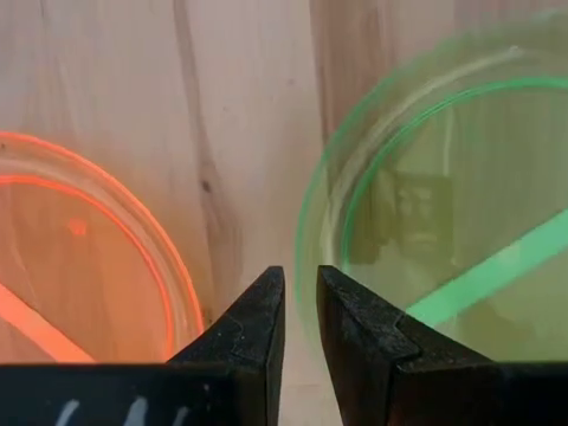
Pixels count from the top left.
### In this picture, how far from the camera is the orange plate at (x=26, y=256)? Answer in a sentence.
I'd estimate 15.9 cm.

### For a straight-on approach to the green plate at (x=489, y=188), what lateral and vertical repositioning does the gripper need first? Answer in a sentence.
7.3 cm to the right and 1.7 cm up should do it.

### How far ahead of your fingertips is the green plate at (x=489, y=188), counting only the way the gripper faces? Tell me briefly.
4.1 cm from the fingertips.

